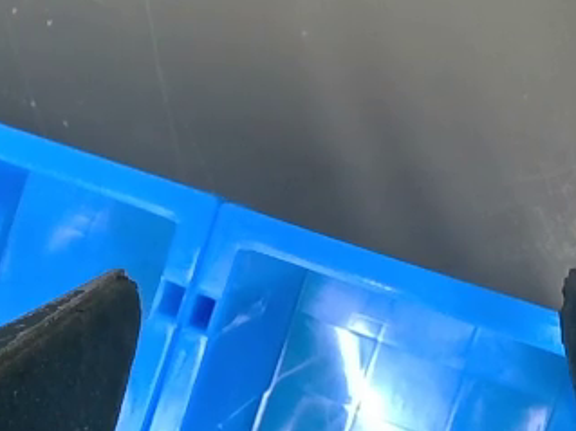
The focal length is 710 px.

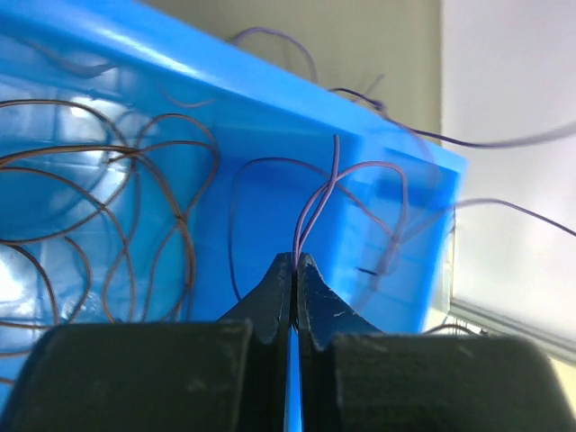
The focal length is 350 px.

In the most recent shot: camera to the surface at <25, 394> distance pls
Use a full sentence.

The surface at <25, 394> lies at roughly 0.030 metres from the camera.

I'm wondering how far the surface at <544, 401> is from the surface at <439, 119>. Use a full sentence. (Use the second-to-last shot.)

The vector from the surface at <439, 119> to the surface at <544, 401> has a length of 0.135 metres.

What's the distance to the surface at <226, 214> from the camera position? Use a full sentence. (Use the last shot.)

Seen from the camera, the surface at <226, 214> lies at a depth of 0.211 metres.

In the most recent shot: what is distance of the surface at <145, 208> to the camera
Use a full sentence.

The surface at <145, 208> lies at roughly 0.202 metres from the camera.

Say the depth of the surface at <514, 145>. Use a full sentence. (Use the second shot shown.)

The surface at <514, 145> sits 0.495 metres from the camera.

